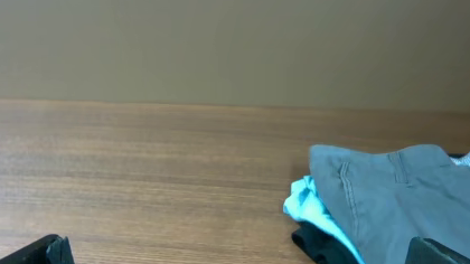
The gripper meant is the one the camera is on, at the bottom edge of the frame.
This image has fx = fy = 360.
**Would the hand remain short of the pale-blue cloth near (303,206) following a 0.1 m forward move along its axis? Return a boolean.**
true

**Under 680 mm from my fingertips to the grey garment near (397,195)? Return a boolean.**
true

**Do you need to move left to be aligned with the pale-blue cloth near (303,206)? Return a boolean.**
false

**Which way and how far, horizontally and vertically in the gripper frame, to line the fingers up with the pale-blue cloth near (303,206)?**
right by 0.063 m, then down by 0.159 m

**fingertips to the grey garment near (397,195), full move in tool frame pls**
right by 0.148 m, then down by 0.135 m, then forward by 0.212 m

